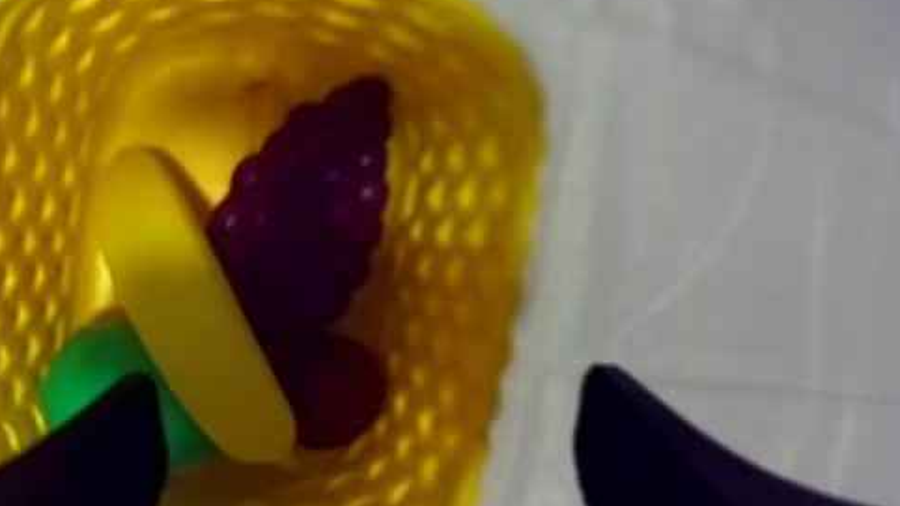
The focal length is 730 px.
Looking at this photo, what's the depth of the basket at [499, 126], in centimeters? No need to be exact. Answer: 24 cm
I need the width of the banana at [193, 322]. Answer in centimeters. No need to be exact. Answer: 4 cm
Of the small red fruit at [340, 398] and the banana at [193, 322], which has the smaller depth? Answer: the banana
